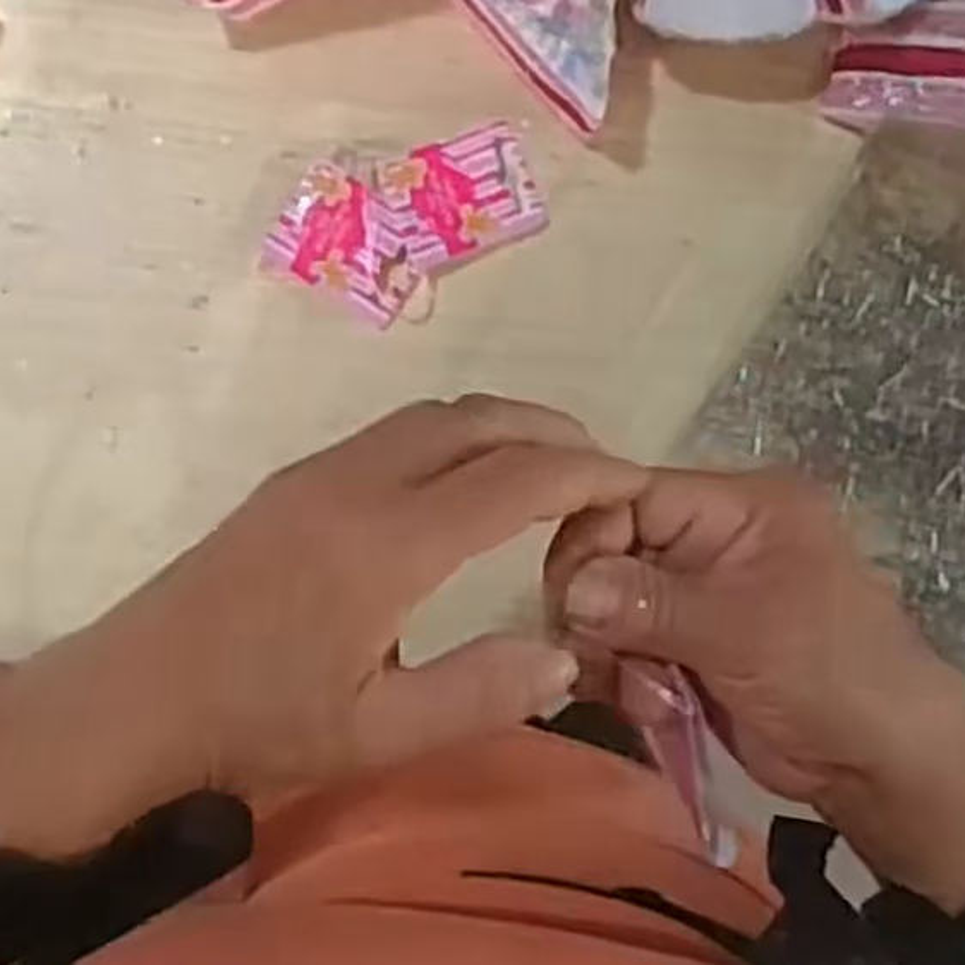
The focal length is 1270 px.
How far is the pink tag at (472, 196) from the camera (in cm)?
51.3
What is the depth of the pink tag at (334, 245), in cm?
51.4
